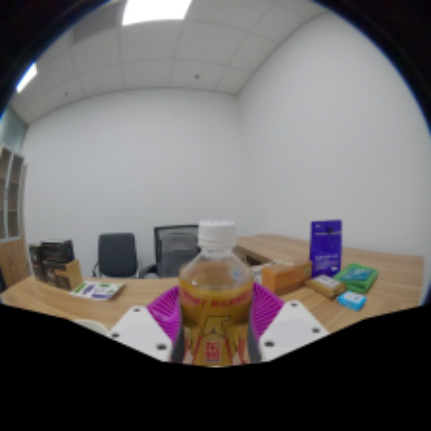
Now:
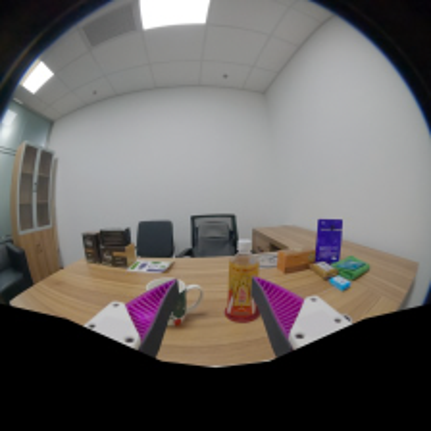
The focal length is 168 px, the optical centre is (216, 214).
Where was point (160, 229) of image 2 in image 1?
[121, 243]
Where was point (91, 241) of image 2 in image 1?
[36, 255]
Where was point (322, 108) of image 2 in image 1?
[301, 103]
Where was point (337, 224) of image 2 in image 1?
[335, 226]
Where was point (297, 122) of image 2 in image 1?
[272, 121]
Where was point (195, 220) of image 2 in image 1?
[158, 232]
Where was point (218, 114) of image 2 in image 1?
[186, 116]
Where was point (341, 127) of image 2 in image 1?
[324, 121]
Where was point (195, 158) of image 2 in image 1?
[159, 163]
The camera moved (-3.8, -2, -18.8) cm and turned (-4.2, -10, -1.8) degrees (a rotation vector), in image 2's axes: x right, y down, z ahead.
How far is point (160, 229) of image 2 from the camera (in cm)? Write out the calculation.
In image 1: (121, 243)
Lens distortion: too large to triangulate
Depth by eye ≈ 161.6 cm
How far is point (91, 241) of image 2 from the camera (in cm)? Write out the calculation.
In image 1: (36, 255)
Lens distortion: too large to triangulate
Depth by eye ≈ 60.4 cm
